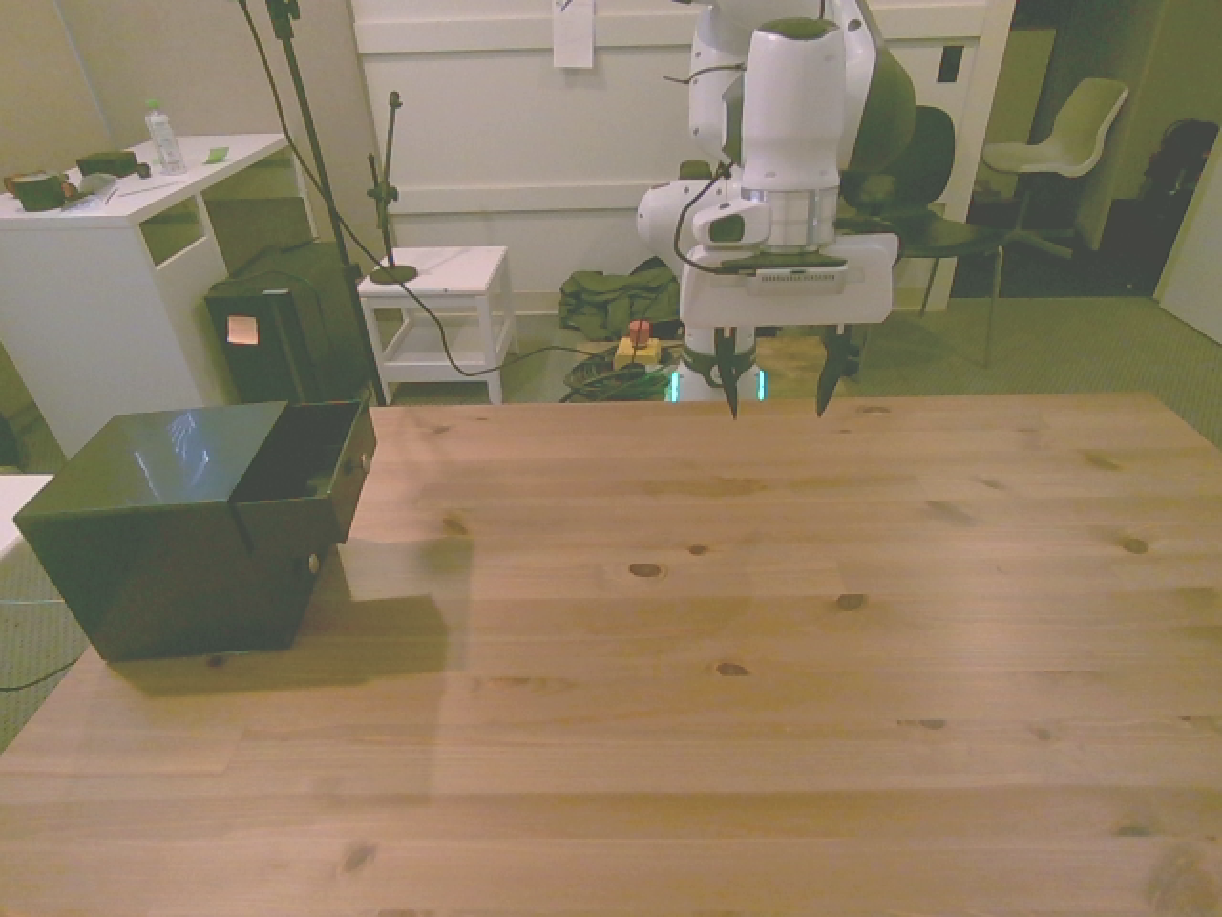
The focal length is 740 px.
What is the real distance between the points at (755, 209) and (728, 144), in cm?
8.3
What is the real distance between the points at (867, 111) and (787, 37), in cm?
12.8
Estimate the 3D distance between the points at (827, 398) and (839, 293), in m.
0.11
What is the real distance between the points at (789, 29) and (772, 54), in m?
0.02
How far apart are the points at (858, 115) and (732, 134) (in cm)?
11.6
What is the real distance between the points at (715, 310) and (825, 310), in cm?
10.3
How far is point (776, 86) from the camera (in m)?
0.60
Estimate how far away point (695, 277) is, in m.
0.68
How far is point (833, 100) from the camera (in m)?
0.60
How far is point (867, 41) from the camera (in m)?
0.72
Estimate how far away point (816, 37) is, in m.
0.58
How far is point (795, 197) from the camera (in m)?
0.63
